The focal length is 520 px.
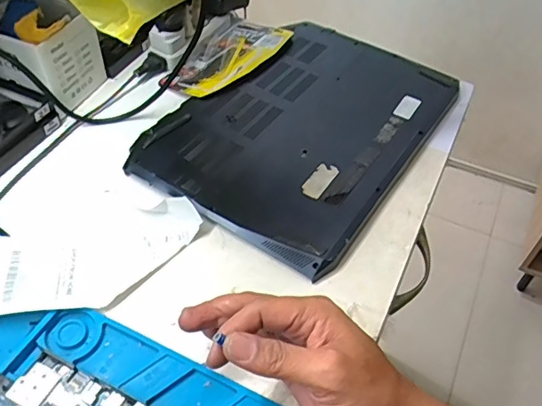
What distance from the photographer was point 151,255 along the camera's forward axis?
0.482 metres

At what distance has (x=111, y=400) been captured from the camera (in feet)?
1.211

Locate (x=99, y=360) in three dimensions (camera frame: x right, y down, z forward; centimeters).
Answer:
(-13.5, 12.4, 40.9)

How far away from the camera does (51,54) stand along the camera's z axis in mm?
562

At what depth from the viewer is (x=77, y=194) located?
0.536 metres

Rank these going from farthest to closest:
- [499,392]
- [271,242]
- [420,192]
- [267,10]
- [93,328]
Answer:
[267,10]
[499,392]
[420,192]
[271,242]
[93,328]

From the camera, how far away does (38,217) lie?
20.09 inches

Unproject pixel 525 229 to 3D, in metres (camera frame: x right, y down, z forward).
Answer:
(0.670, 0.070, 1.357)

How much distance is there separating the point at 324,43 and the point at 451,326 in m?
0.840

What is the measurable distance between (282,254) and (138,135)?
234 millimetres

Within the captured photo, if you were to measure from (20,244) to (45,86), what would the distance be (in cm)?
19.7

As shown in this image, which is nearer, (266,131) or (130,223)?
(130,223)

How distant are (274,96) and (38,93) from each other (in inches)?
10.53

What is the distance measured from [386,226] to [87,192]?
0.307m

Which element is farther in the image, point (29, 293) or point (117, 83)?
point (117, 83)

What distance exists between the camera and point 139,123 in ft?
1.972

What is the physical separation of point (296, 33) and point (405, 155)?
27.1 centimetres

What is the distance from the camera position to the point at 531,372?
117.6 cm

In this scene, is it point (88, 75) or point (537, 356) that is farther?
point (537, 356)

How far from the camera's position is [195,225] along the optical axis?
19.20 inches

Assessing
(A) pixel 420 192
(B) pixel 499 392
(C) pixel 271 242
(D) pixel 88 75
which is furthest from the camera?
(B) pixel 499 392

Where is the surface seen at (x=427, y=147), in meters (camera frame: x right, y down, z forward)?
(0.178, -0.063, 0.587)

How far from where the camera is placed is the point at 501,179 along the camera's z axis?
1587 millimetres
